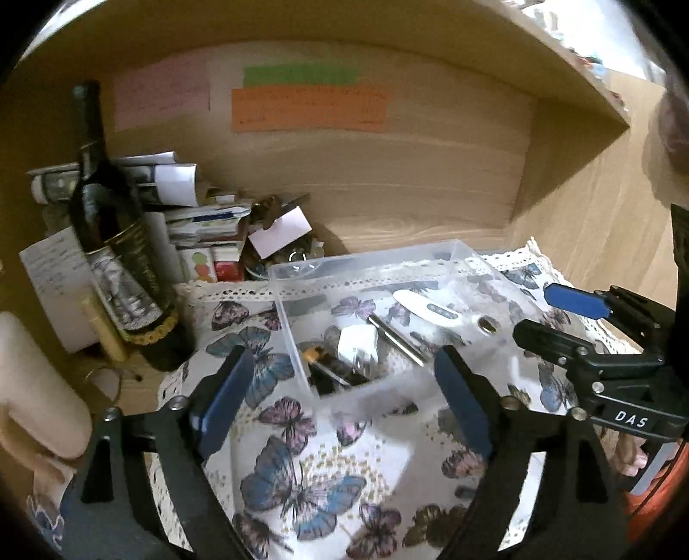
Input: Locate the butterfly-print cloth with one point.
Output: [315, 469]
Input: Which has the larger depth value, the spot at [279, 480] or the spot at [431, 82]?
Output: spot at [431, 82]
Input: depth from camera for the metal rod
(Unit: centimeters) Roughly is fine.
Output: 28
